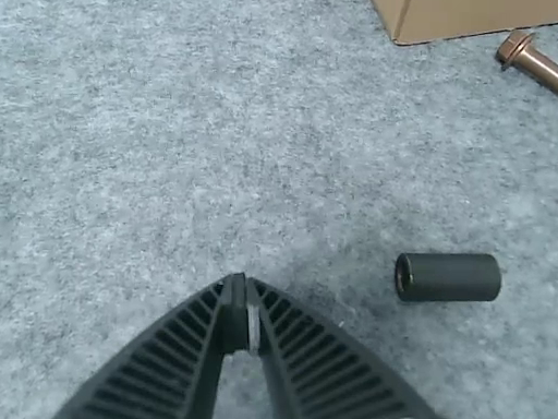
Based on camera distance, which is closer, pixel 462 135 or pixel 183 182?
pixel 183 182

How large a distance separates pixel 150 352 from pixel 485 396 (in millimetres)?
131

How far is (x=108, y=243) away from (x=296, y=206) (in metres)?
0.078

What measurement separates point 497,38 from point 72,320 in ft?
0.822

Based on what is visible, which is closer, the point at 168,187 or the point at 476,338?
the point at 476,338

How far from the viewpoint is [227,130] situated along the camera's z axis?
8.93 inches

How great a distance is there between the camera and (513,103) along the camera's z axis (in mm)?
244

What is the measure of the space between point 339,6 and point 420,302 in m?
0.172

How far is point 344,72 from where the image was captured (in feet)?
0.817

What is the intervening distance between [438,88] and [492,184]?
5.8 cm

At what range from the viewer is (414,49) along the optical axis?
26.0 centimetres

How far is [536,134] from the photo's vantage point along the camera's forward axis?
235 mm

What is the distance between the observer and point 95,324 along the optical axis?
180mm

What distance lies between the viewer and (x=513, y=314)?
19.1 cm

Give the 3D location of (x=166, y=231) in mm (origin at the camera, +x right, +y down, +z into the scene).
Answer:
(-46, 9, 200)

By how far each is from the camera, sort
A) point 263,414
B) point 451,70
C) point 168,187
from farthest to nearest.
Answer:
point 451,70 → point 168,187 → point 263,414

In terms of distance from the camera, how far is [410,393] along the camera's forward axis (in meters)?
0.084

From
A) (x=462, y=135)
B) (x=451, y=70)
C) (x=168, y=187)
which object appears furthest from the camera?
(x=451, y=70)

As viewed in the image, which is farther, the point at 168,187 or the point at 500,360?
the point at 168,187

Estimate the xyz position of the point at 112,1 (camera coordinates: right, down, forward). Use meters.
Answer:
(-0.090, -0.112, 0.266)

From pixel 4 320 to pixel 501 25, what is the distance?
27.4 centimetres

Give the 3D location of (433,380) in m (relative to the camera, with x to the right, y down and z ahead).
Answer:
(0.055, 0.061, 0.177)

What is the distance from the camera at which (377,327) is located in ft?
0.607
